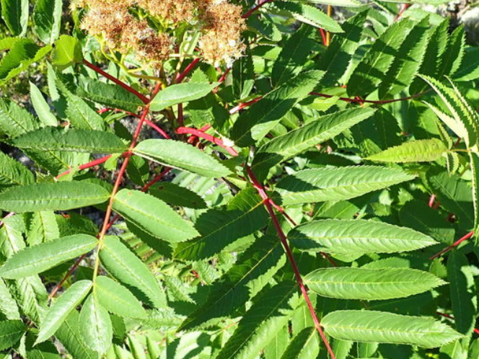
Query: Now find how far the red stem at pixel column 293, row 266 is from the corymb inflorescence at pixel column 169, row 3. Answer in inches. No need to be exact.
Result: 5
Query: Give me the depth of the corymb inflorescence. Answer in inches. No need to be exact.
Result: 12
